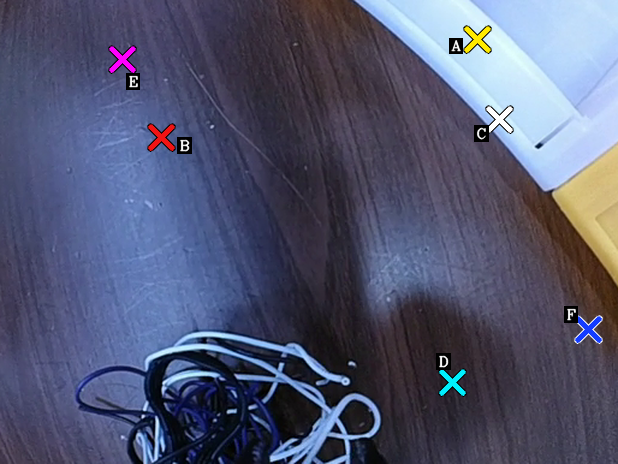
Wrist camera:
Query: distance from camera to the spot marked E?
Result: 17.9 cm
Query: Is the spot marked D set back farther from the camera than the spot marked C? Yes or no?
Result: yes
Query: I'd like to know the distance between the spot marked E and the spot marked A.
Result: 16.4 cm
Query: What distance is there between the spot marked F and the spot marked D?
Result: 6.8 cm
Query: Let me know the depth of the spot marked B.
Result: 17.4 cm
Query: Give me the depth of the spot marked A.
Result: 12.1 cm
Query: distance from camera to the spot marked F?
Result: 14.9 cm
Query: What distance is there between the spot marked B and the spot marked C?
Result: 14.1 cm
